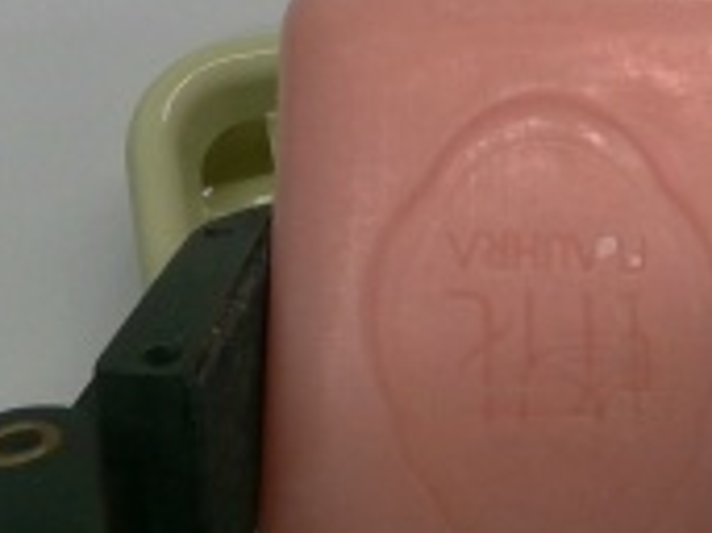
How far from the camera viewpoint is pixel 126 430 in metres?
0.068

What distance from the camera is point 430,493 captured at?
0.229ft

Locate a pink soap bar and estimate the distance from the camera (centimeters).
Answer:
(543, 347), 7.1 centimeters

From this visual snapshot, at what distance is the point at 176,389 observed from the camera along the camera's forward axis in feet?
0.217

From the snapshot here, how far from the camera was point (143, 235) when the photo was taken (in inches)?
5.77

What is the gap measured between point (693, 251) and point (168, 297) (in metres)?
0.043

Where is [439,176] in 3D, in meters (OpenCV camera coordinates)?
(0.007, -0.007, 0.073)

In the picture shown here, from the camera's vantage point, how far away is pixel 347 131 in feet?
0.244

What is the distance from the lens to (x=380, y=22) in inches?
2.98

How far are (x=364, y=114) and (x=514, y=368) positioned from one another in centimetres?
2.4

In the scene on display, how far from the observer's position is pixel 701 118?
0.073m

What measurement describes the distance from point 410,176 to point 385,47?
11 millimetres

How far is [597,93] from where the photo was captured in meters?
0.073

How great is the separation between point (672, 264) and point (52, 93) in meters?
0.151

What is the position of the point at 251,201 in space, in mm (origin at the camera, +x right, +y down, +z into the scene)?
(-19, -12, 173)
